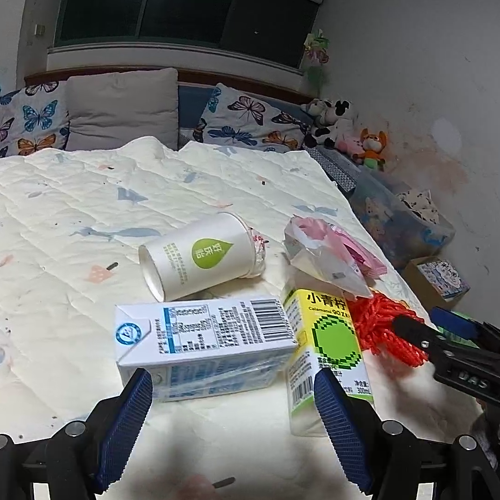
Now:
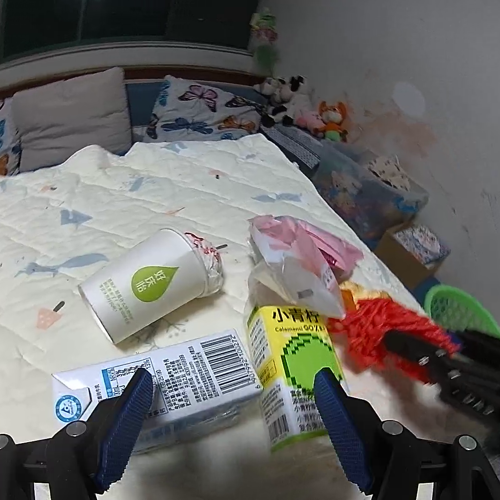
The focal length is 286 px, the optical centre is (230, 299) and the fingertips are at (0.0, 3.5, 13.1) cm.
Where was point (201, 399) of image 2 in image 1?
[247, 342]
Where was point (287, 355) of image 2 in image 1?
[317, 330]
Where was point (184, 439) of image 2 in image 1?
[219, 390]
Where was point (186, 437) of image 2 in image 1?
[221, 387]
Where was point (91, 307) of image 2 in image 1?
[151, 265]
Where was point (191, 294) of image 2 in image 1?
[238, 272]
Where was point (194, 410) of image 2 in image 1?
[241, 350]
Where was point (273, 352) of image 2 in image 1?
[305, 325]
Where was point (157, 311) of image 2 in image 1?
[208, 279]
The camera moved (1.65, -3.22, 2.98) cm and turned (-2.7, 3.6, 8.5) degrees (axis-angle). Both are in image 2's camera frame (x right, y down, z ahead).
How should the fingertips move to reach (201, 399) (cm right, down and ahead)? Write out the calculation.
Same point in image 1: (247, 342)
Lens distortion: small
With the camera's turn undone = (247, 342) rotated by (2.7, -3.6, -8.5) degrees = (234, 327)
Parallax in y = 327 − 399 = -72 px
Pixels from centre = 327 − 299 = 28 px
Depth = (focal length × move down − pixels from centre × move ahead) ÷ parallax = (286 × (-3.22) − 28 × 2.98) ÷ (-72) = (-920.92 − 83.44) ÷ (-72) = -1004.36 ÷ (-72) = 13.9 cm
Right of the camera ≈ -1.5 cm
Down from the camera ≈ 5.1 cm
From the fingertips = (right, down, depth) − fingertips = (-1.5, 5.1, 13.9) − (0.0, 3.5, 13.1) = (-1.5, 1.6, 0.8) cm
If I closed now, would that point be between the fingertips? no
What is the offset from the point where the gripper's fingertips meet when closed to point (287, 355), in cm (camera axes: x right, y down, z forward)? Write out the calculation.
Same point in image 1: (317, 330)
Lens distortion: small
With the camera's turn undone = (317, 330) rotated by (2.7, -3.6, -8.5) degrees = (300, 304)
Parallax in y = 304 − 355 = -51 px
Pixels from centre = 304 − 299 = 5 px
Depth = (focal length × move down − pixels from centre × move ahead) ÷ parallax = (286 × (-3.22) − 5 × 2.98) ÷ (-51) = (-920.92 − 14.9) ÷ (-51) = -935.82 ÷ (-51) = 18.3 cm
Right of the camera ≈ 3.8 cm
Down from the camera ≈ 3.7 cm
From the fingertips = (right, down, depth) − fingertips = (3.8, 3.7, 18.3) − (0.0, 3.5, 13.1) = (3.8, 0.2, 5.2) cm
If I closed now, would that point be between the fingertips? no
